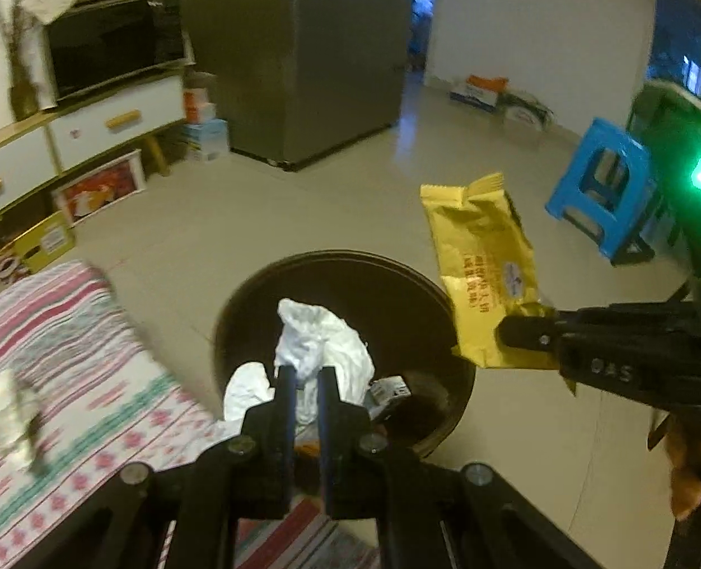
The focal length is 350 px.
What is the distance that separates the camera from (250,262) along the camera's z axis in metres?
0.796

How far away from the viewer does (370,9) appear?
38.90 inches

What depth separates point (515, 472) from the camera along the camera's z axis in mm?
494

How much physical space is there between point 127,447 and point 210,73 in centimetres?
124.7

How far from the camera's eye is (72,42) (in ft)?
1.592

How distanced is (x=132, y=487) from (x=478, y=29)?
125.49 inches

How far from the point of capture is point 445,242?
0.200 m

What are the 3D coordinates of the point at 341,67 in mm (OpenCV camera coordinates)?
(-9, -766, 1046)

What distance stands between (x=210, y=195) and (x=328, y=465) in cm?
107.3

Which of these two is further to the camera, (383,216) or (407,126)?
(407,126)

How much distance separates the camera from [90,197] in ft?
2.777

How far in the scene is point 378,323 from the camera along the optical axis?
0.457 metres

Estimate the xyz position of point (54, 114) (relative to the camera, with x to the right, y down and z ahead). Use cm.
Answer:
(-77.3, -47.5, 58.1)

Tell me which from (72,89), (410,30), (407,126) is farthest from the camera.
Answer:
(407,126)

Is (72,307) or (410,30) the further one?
(410,30)

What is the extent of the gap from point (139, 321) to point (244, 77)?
2.823ft

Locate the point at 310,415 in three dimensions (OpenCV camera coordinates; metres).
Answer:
(-0.015, 0.051, 0.126)

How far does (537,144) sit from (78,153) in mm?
2435

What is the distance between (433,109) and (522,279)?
2.261m

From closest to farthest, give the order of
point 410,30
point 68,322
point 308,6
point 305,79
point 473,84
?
point 68,322 → point 308,6 → point 305,79 → point 410,30 → point 473,84

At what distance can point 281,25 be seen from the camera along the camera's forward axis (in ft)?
2.587

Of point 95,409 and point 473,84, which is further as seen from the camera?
point 473,84

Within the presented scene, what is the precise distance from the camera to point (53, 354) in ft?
0.721
